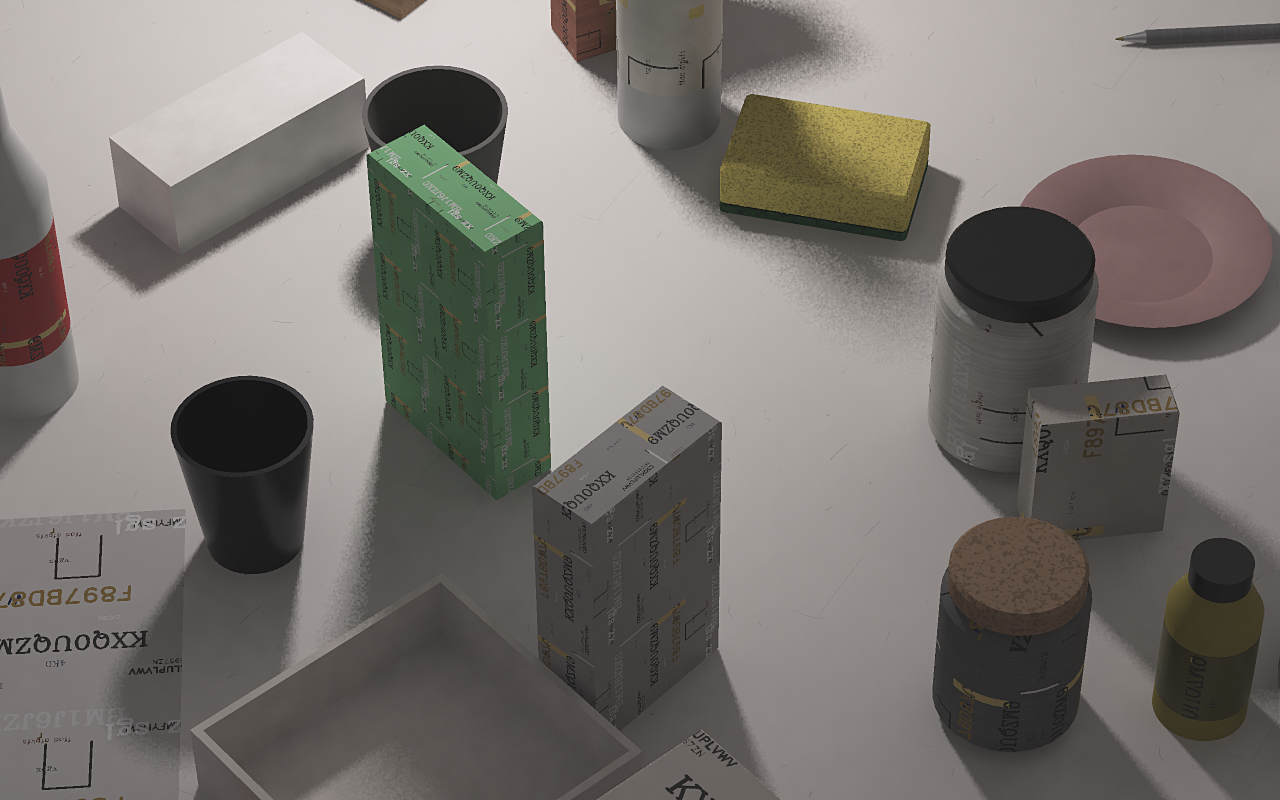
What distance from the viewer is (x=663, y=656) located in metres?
1.712

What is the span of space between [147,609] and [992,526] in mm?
430

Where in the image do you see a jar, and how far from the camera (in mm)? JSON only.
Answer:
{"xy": [1012, 634], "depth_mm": 1642}

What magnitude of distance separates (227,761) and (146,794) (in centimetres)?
6.1

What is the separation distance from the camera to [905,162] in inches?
77.39

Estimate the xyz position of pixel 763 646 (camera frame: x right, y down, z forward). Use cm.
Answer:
(6.2, 12.3, 175.4)

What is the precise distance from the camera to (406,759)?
5.578 ft

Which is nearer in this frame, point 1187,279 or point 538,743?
point 538,743

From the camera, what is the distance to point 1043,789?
1.689 metres

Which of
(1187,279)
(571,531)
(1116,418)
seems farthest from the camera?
(1187,279)

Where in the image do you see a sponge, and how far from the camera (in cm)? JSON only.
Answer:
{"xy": [825, 167], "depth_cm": 196.3}

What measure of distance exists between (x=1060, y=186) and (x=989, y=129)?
7.5 centimetres

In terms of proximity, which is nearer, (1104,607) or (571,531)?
(571,531)

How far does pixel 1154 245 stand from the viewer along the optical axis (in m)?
1.958

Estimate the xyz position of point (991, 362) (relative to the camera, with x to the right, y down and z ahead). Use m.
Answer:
(0.178, -0.019, 1.779)

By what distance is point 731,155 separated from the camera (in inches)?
77.58

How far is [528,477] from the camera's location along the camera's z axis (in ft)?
6.014

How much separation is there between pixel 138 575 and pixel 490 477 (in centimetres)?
18.7

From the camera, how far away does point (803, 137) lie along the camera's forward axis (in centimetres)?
198.1
